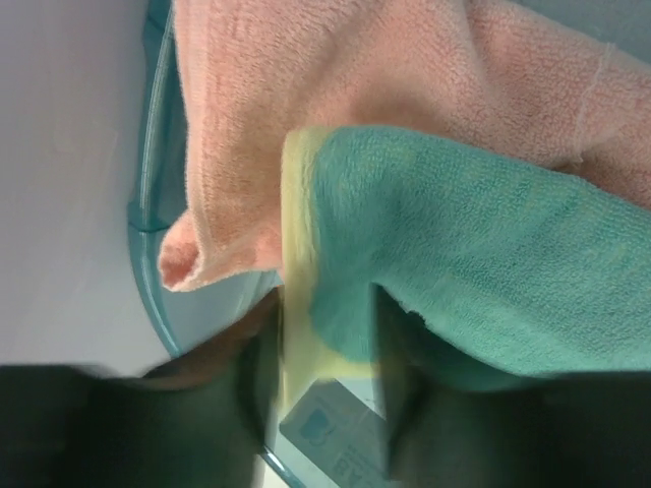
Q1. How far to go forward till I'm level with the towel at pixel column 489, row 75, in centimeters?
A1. Roughly 4.0 cm

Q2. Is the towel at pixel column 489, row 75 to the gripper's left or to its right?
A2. Right

